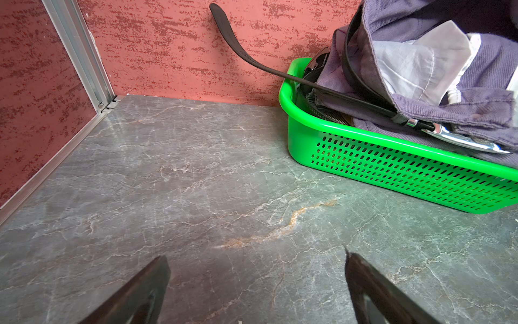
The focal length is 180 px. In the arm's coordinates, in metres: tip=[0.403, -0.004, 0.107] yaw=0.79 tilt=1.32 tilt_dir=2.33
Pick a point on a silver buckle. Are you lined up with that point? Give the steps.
Silver buckle: at (465, 140)
Going straight down, the gripper lands at: (244, 310)
Offset right in the image ≈ 0.209 m
Offset up in the image ≈ 0.111 m
Image right, in the arm's axes = (cos(yaw), sin(yaw)) = (cos(0.79), sin(0.79)) = (0.704, 0.710)
Image up, in the arm's axes = (-sin(yaw), cos(yaw)) = (-0.710, 0.704)
Move = offset right × image right + offset up × image up = 0.209 × (0.704, 0.710) + 0.111 × (-0.710, 0.704) = (0.068, 0.227) m
Goal = tip + move = (0.403, -0.004) + (0.068, 0.227) = (0.471, 0.223) m
Distance to move = √(0.068² + 0.227²) = 0.237 m
Lined up (within 0.02 m)? 0.237 ≥ 0.02, so no
